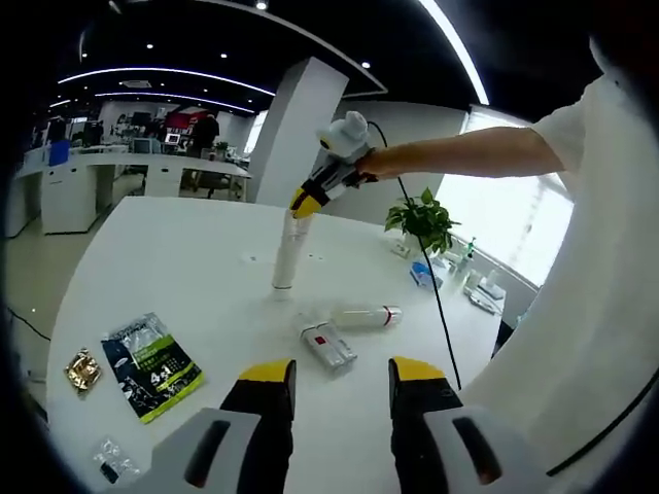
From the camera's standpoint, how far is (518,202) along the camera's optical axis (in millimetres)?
1682

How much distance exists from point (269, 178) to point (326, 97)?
54.05 inches

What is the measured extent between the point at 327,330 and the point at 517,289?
2.24 metres

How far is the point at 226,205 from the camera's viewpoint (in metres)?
0.87

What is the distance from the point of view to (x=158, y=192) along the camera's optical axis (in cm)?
146.7

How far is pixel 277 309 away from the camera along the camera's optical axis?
40.3 cm

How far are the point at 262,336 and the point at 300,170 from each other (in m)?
2.78

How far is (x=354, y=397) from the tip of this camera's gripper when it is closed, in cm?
21.4

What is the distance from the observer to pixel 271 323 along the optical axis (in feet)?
1.18

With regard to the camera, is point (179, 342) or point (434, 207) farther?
point (434, 207)

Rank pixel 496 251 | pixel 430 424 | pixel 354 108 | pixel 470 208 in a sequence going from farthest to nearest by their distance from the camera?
pixel 354 108 → pixel 470 208 → pixel 496 251 → pixel 430 424

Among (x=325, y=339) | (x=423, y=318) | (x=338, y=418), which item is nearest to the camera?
(x=338, y=418)

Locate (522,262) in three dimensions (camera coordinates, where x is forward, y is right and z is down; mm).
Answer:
(1679, 1916, 14)

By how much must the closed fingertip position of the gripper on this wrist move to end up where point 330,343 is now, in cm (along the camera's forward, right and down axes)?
(20.7, -1.2, 8.0)

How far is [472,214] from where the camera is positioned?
2.08m

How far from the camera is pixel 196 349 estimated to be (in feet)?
0.80

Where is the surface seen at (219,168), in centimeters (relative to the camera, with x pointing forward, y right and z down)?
(211.8, -141.1, -110.1)

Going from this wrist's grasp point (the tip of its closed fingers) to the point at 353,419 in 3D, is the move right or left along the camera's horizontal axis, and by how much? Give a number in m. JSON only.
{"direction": "right", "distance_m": 0.022}

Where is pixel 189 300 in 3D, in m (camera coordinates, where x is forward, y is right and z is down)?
(0.320, -0.269, 0.069)

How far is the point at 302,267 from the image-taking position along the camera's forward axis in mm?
599

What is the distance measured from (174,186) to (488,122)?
356.3 cm

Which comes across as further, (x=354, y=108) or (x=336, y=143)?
(x=354, y=108)

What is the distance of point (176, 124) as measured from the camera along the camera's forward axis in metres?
2.81

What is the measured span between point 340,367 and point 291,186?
2.81 m

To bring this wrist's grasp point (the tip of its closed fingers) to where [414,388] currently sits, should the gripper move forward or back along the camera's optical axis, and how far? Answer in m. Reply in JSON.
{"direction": "back", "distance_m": 0.047}

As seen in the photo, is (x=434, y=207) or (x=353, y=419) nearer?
(x=353, y=419)

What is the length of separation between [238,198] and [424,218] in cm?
281.1
